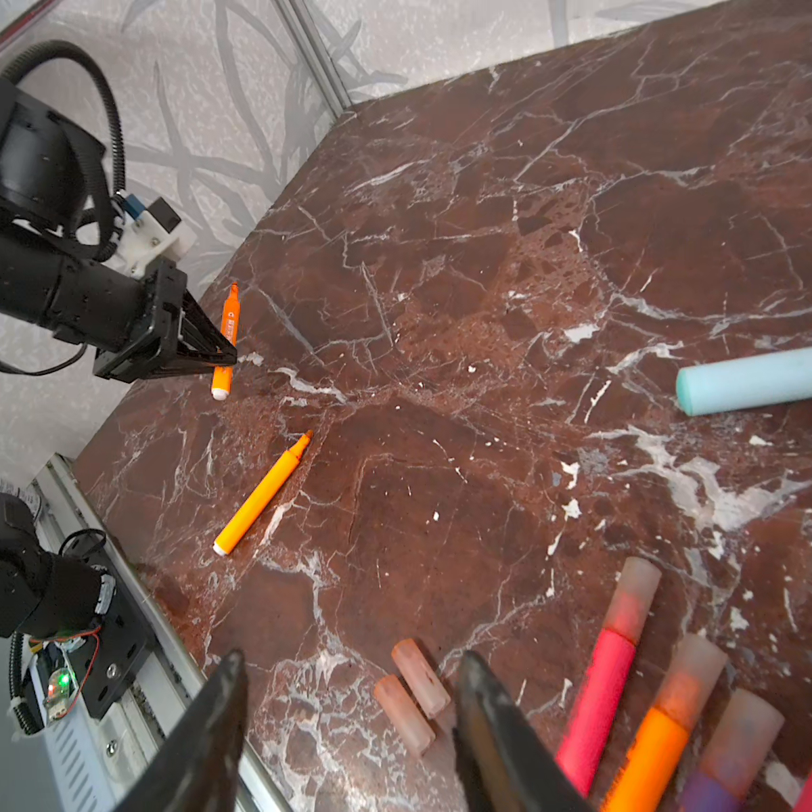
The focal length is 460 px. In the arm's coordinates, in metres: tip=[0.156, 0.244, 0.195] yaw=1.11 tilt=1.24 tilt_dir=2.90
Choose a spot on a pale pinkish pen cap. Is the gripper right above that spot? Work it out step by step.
Pale pinkish pen cap: at (639, 579)
Going straight down, the gripper lands at: (546, 756)
Gap right in the image ≈ 0.064 m
Gap up in the image ≈ 0.062 m
Image right, in the arm's axes = (cos(yaw), sin(yaw)) = (cos(1.11), sin(1.11)) = (0.445, 0.896)
Image up, in the arm's axes = (-sin(yaw), cos(yaw)) = (-0.896, 0.445)
Move = gap right × image right + gap up × image up = 0.064 × (0.445, 0.896) + 0.062 × (-0.896, 0.445) = (-0.027, 0.085) m
New position = tip + move = (0.156, 0.244) + (-0.027, 0.085) = (0.129, 0.329) m
Distance to move = √((-0.027)² + 0.085²) = 0.089 m
Lined up (within 0.02 m)? 0.089 ≥ 0.02, so no
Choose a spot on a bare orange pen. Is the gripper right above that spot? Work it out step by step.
Bare orange pen: at (291, 458)
Going straight down, the gripper lands at: (546, 756)
Gap right in the image ≈ -0.152 m
Gap up in the image ≈ 0.205 m
Image right, in the arm's axes = (cos(yaw), sin(yaw)) = (cos(1.11), sin(1.11)) = (0.445, 0.896)
Image up, in the arm's axes = (-sin(yaw), cos(yaw)) = (-0.896, 0.445)
Move = gap right × image right + gap up × image up = -0.152 × (0.445, 0.896) + 0.205 × (-0.896, 0.445) = (-0.251, -0.045) m
New position = tip + move = (0.156, 0.244) + (-0.251, -0.045) = (-0.095, 0.199) m
Distance to move = √((-0.251)² + (-0.045)²) = 0.255 m
Lined up (within 0.02 m)? 0.255 ≥ 0.02, so no
